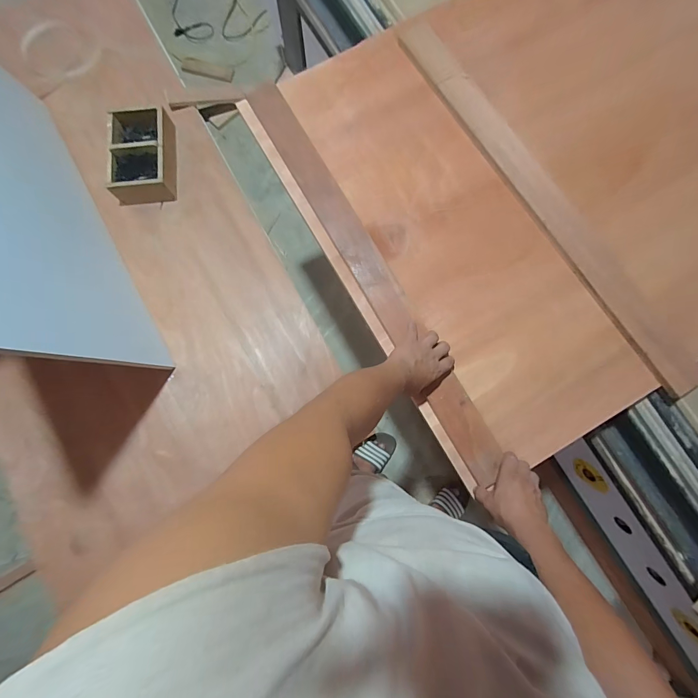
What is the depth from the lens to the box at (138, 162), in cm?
141.0
